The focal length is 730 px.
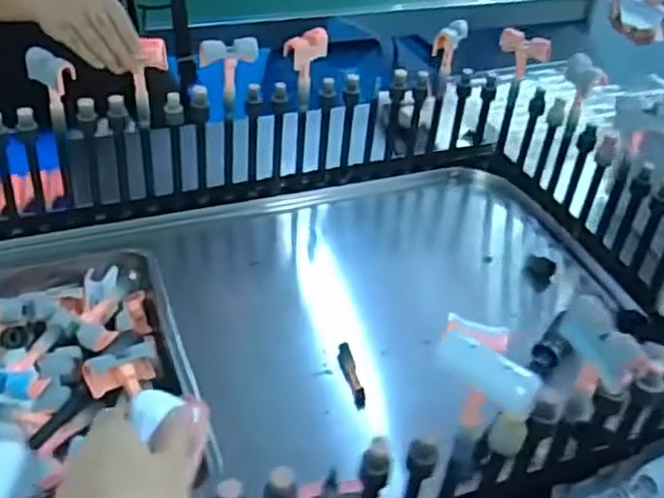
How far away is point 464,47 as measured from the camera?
2360mm

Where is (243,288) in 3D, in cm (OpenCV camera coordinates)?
(-14.4, 6.1, 117.8)

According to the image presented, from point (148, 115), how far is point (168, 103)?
0.105ft

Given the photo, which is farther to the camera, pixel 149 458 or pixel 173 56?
pixel 173 56

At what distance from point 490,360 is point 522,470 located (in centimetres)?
18.4

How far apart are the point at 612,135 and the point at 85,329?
2.362 ft

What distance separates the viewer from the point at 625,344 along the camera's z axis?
0.567 meters

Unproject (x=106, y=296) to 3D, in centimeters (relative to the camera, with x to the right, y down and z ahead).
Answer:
(-28.4, 5.7, 90.5)

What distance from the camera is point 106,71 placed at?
35.73 inches

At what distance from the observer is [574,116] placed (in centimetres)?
104.4

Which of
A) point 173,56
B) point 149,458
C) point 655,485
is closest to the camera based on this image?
point 149,458

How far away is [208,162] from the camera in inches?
41.55

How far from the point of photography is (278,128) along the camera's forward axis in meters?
1.064

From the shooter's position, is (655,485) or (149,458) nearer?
(149,458)

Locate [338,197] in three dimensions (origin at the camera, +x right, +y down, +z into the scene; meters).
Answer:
(0.010, -0.089, 1.220)

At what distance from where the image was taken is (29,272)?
91.5cm

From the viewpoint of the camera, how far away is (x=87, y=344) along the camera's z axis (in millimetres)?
824

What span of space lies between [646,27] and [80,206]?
2.654 ft

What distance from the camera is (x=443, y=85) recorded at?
1145 millimetres

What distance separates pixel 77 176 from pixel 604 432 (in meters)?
0.734

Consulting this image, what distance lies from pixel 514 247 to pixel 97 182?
26.65 inches

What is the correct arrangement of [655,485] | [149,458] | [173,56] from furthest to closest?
[173,56] > [655,485] > [149,458]
